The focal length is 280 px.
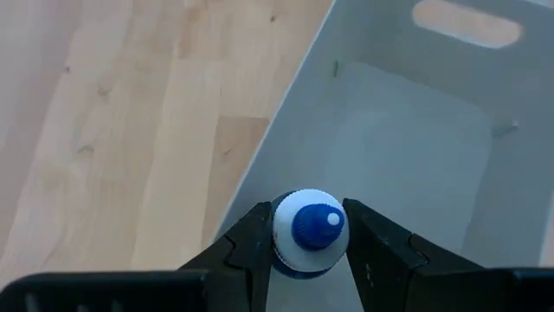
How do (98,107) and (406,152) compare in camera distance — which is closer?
(406,152)

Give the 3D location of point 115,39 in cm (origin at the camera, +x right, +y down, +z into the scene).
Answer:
(-14.0, -10.2, 23.8)

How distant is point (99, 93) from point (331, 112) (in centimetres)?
18.5

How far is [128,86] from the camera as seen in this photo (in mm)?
225

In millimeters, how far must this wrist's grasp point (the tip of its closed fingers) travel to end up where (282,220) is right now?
25

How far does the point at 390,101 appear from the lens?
205 millimetres

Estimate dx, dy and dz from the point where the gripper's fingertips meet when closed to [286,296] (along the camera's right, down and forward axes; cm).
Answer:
(-0.6, 6.7, 6.5)

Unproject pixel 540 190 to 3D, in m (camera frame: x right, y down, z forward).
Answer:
(0.139, 0.016, 0.148)

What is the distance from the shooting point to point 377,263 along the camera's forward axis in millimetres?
75

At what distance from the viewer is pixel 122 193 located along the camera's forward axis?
202mm

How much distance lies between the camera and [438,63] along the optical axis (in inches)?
7.37

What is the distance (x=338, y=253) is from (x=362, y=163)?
0.12 meters

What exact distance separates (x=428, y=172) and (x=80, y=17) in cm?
31.4

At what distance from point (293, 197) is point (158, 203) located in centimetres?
14.2

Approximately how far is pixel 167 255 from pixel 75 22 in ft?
0.72

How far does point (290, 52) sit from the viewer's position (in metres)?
0.22

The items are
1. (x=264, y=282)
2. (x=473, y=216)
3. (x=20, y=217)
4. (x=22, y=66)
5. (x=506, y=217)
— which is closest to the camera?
(x=264, y=282)

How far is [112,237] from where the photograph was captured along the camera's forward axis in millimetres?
194

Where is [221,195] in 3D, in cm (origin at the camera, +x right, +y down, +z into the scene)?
(-4.1, 2.5, 19.7)

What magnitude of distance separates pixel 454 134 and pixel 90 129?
0.27 m

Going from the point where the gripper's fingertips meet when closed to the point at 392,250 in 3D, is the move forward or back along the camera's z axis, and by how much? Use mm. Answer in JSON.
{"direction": "back", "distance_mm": 43}

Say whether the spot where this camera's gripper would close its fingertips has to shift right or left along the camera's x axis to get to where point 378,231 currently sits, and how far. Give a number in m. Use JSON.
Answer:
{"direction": "right", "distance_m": 0.017}

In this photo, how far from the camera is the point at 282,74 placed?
0.719 feet

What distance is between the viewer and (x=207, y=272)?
0.125ft

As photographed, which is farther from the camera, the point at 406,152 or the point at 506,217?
the point at 406,152

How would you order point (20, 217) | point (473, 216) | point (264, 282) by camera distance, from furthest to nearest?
point (20, 217)
point (473, 216)
point (264, 282)

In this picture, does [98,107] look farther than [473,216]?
Yes
